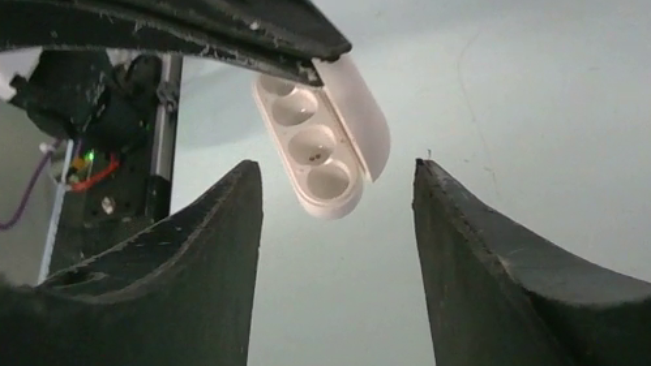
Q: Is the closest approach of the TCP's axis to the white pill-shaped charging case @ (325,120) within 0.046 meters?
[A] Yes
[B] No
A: [A]
